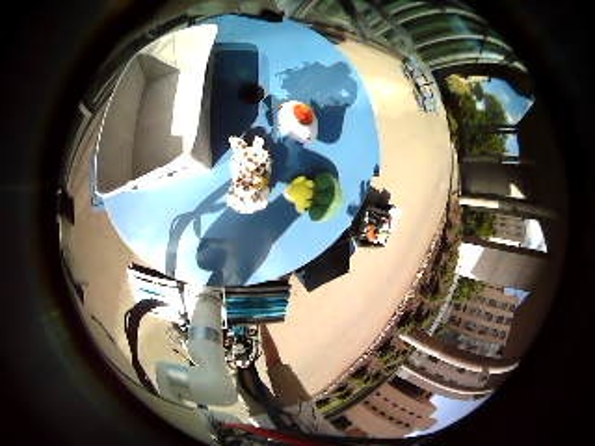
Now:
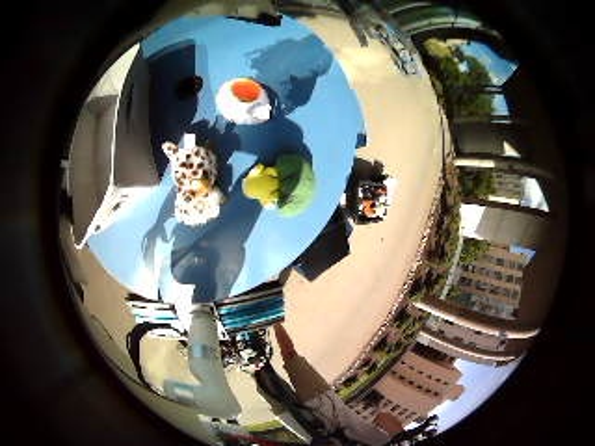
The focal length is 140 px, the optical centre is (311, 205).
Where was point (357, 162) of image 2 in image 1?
[367, 188]
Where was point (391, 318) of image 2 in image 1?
[375, 347]
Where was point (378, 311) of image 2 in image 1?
[363, 338]
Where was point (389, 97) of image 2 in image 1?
[405, 131]
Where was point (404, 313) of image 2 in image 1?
[388, 344]
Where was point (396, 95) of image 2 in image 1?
[412, 130]
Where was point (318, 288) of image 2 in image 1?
[313, 301]
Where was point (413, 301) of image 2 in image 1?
[400, 334]
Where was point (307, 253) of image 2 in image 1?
[312, 264]
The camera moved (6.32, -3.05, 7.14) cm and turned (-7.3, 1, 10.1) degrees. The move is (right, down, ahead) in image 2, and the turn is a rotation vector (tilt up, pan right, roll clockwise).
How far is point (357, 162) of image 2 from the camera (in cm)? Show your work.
In image 1: (367, 188)
Lens distortion: small
With the camera's turn undone = (367, 188) rotated by (7.3, -1, -10.1) degrees = (360, 160)
Disparity in x = 360 - 357 = 3 px, too small to triangulate
Depth ≈ 156.2 cm
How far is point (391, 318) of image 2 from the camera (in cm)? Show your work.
In image 1: (375, 347)
Lens distortion: too large to triangulate
Depth ≈ 300.2 cm
